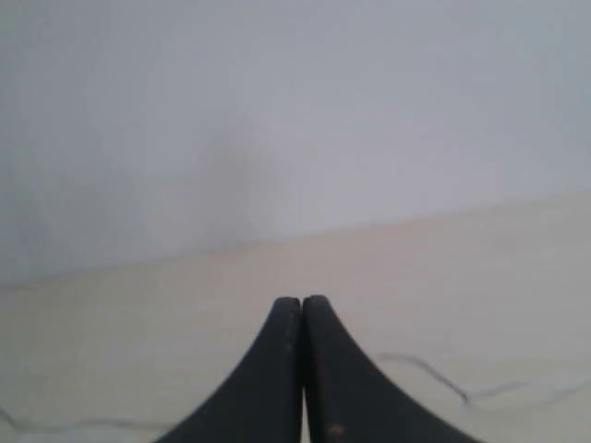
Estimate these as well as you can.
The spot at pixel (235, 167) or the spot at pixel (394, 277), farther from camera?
spot at pixel (235, 167)
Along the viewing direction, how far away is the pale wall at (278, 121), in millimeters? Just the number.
593
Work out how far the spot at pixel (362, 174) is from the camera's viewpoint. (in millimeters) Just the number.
622
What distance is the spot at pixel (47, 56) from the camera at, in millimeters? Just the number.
566
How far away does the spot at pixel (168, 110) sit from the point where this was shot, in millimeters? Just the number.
590
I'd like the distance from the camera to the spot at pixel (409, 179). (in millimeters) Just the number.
624
